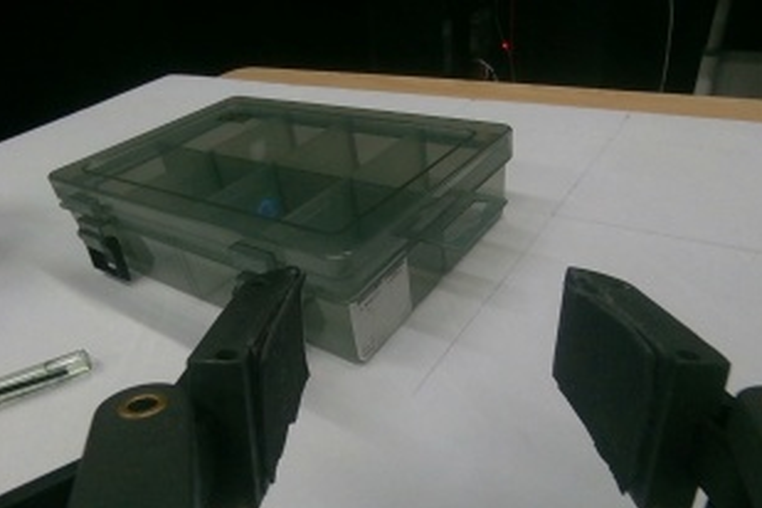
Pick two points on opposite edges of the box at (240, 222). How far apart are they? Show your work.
Real span ~ 20.3 cm
Edge pixels: (62, 203), (469, 247)
Span in pixels = sqrt((469 - 62)**2 + (247 - 203)**2) = 409 px
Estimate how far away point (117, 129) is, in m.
0.477
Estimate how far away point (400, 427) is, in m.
0.178
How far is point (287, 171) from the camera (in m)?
0.260
